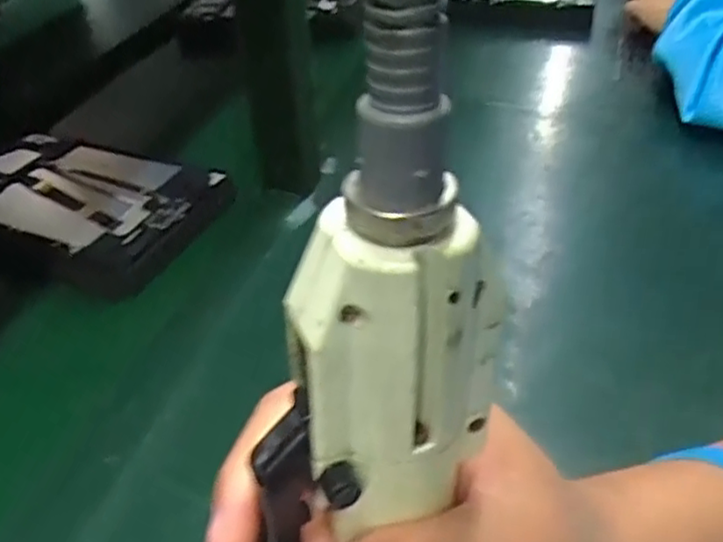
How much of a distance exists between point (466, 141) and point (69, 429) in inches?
16.71

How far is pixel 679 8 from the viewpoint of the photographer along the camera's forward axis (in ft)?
2.194

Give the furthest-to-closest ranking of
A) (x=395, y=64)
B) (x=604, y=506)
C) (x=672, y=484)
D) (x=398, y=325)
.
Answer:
(x=672, y=484)
(x=604, y=506)
(x=398, y=325)
(x=395, y=64)

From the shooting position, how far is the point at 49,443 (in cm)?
52.5

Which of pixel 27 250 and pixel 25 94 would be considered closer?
pixel 27 250

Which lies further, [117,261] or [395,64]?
[117,261]

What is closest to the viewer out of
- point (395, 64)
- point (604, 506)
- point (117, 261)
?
point (395, 64)

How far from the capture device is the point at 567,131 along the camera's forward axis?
2.112 ft

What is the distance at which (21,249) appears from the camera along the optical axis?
0.522m

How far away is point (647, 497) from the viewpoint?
0.729 ft

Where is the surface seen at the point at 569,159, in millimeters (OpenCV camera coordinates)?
(184, -99, 603)

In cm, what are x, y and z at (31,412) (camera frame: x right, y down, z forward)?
(-26.4, 11.3, 52.3)

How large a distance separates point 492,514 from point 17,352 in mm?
465

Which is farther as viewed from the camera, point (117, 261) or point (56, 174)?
point (56, 174)

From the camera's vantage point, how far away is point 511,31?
0.817 meters

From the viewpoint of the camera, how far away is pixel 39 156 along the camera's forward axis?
614 mm

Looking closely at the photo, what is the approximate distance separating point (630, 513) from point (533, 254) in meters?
0.309

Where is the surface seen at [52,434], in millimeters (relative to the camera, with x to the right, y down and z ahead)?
(-248, 131, 525)

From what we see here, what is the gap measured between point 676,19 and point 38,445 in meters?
0.693

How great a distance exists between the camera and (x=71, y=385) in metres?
0.522

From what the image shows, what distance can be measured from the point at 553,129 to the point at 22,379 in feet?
1.701

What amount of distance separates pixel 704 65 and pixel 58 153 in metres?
0.592

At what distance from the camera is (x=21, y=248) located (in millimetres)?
522
